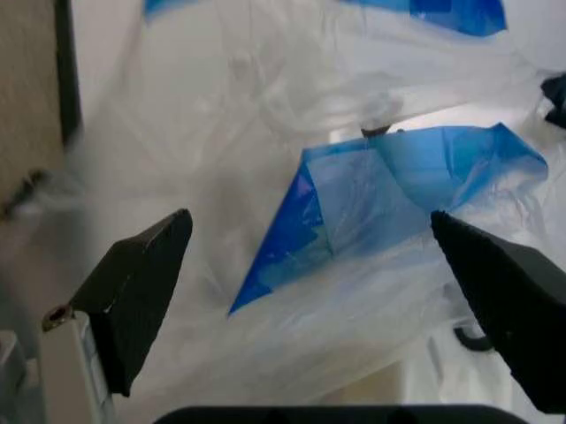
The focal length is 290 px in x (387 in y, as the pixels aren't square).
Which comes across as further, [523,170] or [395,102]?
[395,102]

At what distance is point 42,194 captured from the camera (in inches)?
17.65

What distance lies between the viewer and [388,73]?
0.985 ft

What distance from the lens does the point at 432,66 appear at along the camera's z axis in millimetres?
284

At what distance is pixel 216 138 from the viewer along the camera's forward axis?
0.378 meters

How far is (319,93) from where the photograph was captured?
0.329 m

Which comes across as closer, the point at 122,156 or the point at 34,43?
the point at 122,156

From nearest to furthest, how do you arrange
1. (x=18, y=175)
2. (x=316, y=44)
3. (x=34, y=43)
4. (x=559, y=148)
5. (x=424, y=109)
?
(x=559, y=148), (x=424, y=109), (x=316, y=44), (x=18, y=175), (x=34, y=43)

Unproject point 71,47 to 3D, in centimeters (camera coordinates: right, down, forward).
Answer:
(-43.5, -26.2, 58.9)

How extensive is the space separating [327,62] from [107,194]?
36.1 centimetres

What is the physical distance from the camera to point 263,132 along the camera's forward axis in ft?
1.144

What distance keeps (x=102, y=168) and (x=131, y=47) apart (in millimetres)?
171

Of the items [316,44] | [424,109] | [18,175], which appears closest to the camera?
[424,109]

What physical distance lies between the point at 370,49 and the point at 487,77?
11.3 centimetres

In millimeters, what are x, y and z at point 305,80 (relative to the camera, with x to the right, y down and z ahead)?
(30, -120, 340)

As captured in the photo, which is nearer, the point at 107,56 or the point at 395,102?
the point at 395,102

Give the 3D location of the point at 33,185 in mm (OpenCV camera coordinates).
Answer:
(-386, -35, 442)

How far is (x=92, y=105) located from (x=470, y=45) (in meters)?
0.574

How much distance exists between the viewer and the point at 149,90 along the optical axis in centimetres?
45.4

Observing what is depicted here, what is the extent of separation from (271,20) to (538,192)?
32.1 centimetres

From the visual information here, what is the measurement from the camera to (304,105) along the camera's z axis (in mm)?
333

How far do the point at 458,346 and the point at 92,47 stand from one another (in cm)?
68.2

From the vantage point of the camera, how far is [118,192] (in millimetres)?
435
